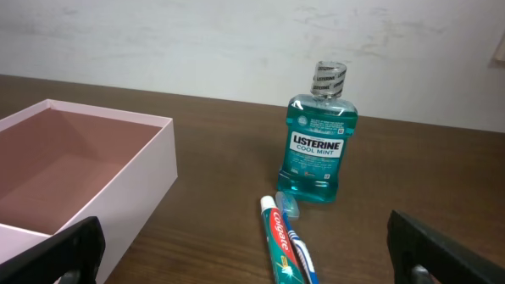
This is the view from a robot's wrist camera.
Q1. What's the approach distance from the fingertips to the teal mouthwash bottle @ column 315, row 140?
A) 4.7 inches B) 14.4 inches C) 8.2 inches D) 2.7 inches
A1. C) 8.2 inches

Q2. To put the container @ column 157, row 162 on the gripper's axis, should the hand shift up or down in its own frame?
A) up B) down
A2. B) down

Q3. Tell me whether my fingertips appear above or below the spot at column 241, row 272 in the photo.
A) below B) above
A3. B) above

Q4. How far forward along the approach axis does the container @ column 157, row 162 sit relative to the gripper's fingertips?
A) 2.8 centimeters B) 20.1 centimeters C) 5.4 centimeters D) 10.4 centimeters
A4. B) 20.1 centimeters

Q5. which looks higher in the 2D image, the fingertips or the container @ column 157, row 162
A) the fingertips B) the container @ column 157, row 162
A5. B) the container @ column 157, row 162

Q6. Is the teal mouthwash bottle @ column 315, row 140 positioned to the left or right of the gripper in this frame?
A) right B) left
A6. A) right

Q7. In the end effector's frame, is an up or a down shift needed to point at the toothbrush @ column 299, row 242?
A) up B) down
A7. B) down

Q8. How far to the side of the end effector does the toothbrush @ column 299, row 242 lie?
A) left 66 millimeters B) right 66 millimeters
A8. B) right 66 millimeters

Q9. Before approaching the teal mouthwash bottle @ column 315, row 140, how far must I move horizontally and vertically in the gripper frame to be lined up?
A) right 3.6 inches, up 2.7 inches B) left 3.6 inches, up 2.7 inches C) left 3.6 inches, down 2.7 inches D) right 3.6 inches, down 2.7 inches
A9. D) right 3.6 inches, down 2.7 inches

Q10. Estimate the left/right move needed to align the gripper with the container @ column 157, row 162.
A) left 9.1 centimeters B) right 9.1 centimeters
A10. A) left 9.1 centimeters

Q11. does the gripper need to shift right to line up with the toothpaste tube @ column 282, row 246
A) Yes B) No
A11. A) Yes

